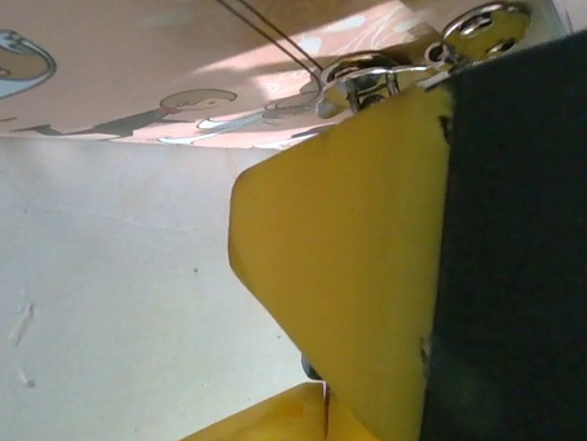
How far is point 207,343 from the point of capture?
12.1cm

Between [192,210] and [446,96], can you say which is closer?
[446,96]

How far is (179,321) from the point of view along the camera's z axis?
115 millimetres

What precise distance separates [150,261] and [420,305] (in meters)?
0.07

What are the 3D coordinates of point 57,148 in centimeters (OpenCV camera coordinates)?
(-4.5, -1.4, 10.0)

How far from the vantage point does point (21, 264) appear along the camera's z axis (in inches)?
3.52

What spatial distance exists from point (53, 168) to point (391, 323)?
7.4 centimetres

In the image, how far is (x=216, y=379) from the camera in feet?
0.40

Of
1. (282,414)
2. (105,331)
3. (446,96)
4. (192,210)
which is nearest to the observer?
(446,96)

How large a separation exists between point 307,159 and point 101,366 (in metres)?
0.06

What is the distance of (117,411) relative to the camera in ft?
0.32

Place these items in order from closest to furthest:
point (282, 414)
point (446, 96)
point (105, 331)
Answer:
point (446, 96) < point (282, 414) < point (105, 331)

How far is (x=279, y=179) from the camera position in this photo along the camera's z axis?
0.07 meters

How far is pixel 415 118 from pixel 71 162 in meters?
0.07

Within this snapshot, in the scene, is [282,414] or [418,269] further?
[282,414]

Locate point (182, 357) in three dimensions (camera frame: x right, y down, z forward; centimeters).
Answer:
(-2.4, 3.0, 11.4)

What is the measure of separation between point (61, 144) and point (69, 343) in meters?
0.04

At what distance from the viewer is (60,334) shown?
0.303 ft

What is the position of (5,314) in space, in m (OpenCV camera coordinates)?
(-0.047, 0.016, 0.086)

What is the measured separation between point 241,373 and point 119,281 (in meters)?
0.04

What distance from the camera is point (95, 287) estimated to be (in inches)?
3.93

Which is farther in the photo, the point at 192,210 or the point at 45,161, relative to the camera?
the point at 192,210

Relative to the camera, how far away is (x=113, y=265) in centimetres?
10.4
